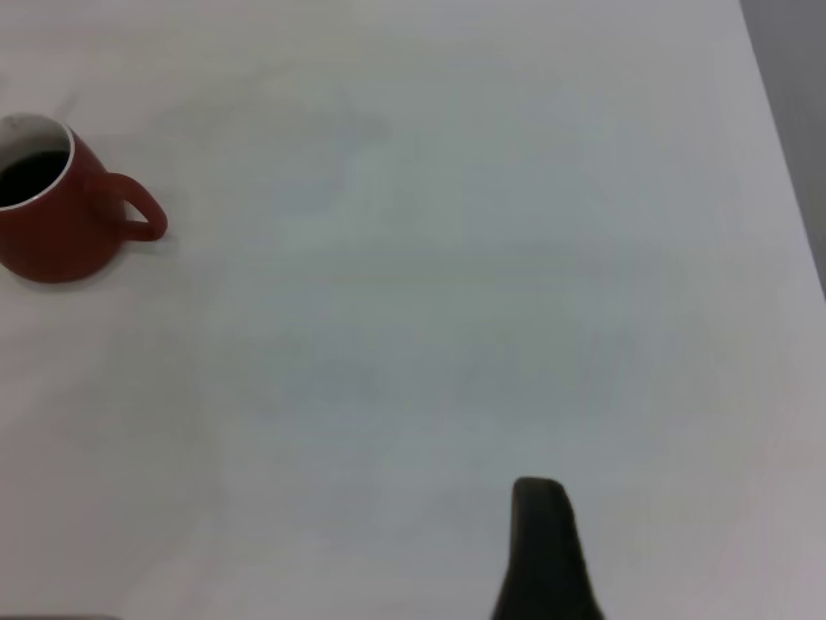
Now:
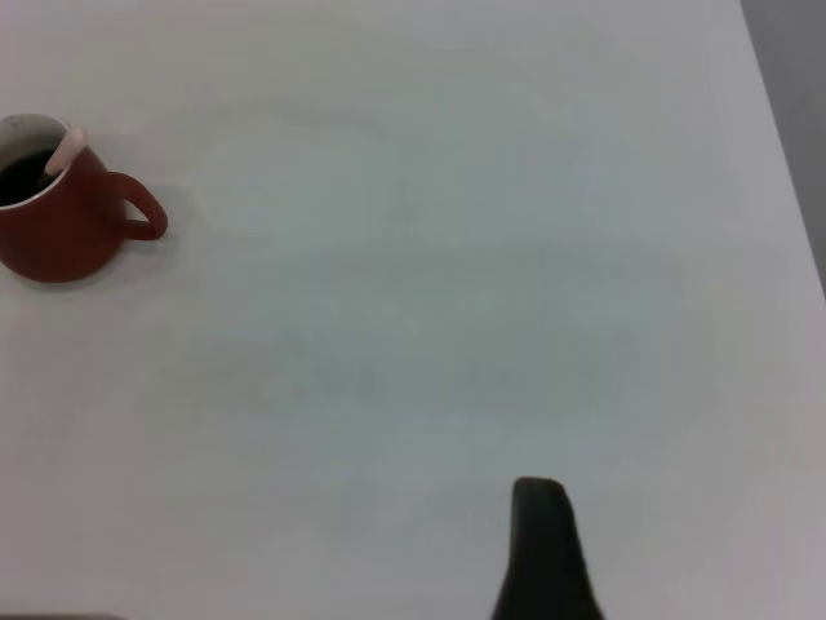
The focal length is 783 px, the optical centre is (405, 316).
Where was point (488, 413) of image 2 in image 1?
[488, 413]
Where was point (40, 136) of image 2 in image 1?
[39, 137]
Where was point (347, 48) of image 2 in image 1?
[346, 48]
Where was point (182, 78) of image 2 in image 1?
[181, 78]
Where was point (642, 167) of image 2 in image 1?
[641, 166]
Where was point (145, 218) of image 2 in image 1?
[144, 219]
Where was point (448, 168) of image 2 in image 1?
[448, 168]
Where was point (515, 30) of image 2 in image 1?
[514, 29]
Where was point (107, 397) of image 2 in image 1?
[107, 398]
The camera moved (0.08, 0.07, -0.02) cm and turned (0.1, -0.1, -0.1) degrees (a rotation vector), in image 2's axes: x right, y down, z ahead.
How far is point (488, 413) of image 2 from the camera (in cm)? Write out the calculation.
Match in image 1: (488, 413)
Lens distortion: small
Corrected for the turn = (488, 413) rotated by (-0.1, 0.1, 0.1) degrees = (489, 415)
Shift in y = 415 - 413 = 2 px, too small to triangulate
Depth ~ 51.4 cm
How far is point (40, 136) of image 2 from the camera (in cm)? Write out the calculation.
Match in image 1: (39, 137)
Lens distortion: small
Corrected for the turn = (39, 137) rotated by (-0.1, 0.1, 0.1) degrees = (41, 138)
Shift in y = 138 - 136 = 2 px, too small to triangulate
Depth ~ 52.5 cm
